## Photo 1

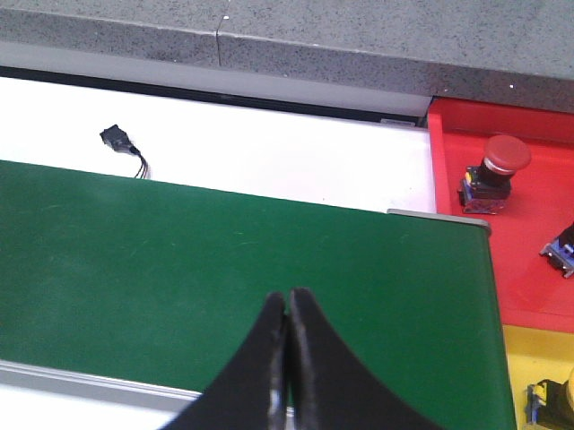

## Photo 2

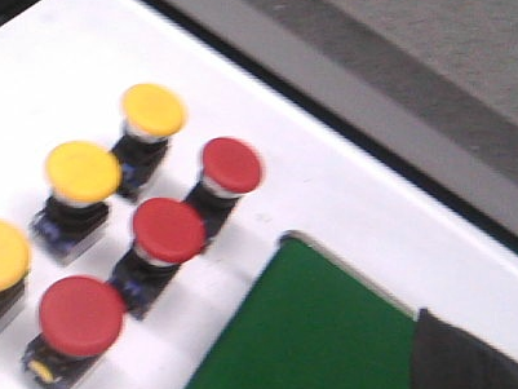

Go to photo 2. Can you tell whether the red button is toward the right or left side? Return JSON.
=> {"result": "left"}
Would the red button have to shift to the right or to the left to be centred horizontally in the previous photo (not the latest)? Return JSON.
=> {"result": "left"}
